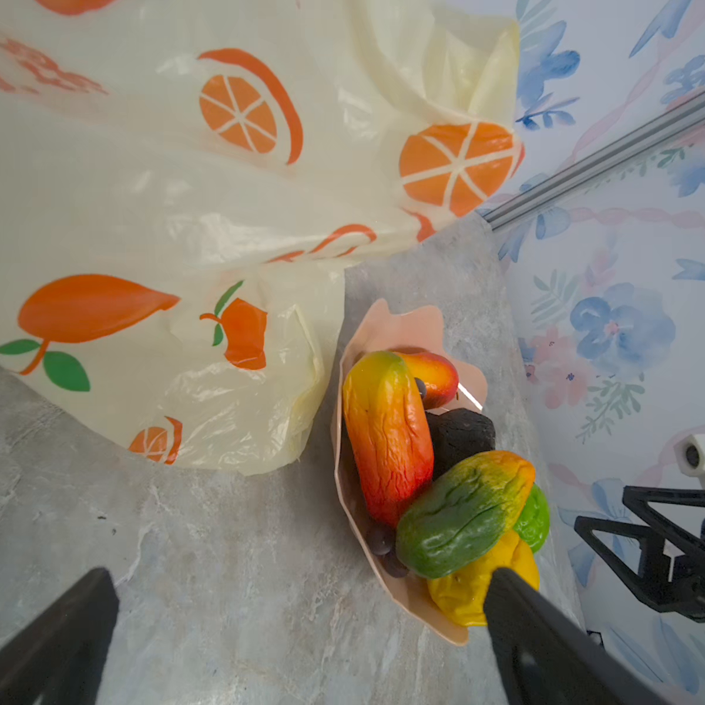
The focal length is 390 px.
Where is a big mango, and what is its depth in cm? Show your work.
Position in the image: (382, 407)
Edge pixels: (352, 447), (428, 428)
Span in pixels = sqrt((428 - 352)**2 + (447 - 428)**2) = 78 px
True span ~ 4.9 cm
Distance = focal length * true span / span in pixels = 390 * 4.9 / 78 = 24.5 cm
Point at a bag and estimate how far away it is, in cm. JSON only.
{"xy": [124, 177], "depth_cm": 10.7}
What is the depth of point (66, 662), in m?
0.077
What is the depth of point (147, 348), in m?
0.150
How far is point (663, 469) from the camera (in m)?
0.610
